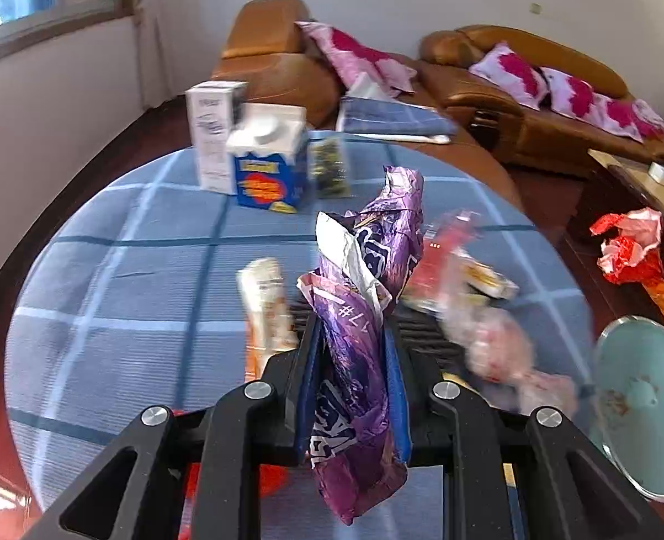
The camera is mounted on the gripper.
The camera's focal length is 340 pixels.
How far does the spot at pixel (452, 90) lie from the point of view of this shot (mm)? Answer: Somewhere near 1550 millimeters.
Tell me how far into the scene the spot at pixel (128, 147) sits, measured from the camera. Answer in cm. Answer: It's roughly 173.9 centimeters from the lens.
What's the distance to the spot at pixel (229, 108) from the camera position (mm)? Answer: Looks like 313 millimeters.
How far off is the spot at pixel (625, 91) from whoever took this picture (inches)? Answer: 72.5 inches, roughly.
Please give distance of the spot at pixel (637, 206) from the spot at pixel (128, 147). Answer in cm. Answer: Straight line: 264.4 centimeters.
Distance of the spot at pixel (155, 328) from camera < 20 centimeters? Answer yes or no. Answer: no
